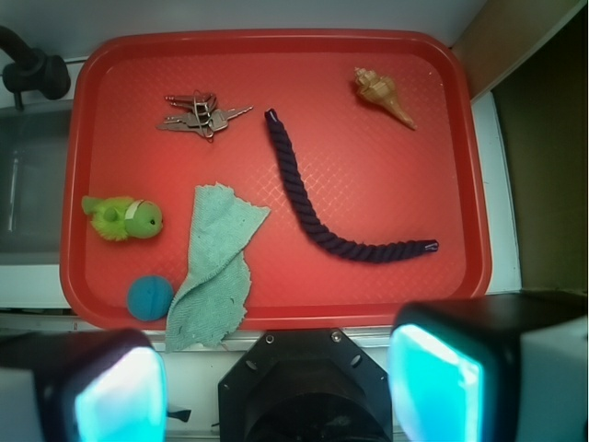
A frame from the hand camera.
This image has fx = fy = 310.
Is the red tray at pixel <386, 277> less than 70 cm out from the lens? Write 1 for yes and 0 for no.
1
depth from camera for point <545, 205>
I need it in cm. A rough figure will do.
about 26 cm
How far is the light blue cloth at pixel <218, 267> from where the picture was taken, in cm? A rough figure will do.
about 28 cm
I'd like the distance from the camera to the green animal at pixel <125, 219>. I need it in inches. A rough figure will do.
about 10 in
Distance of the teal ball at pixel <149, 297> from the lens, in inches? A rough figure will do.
about 10 in
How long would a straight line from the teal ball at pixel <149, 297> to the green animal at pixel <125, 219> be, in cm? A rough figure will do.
about 7 cm
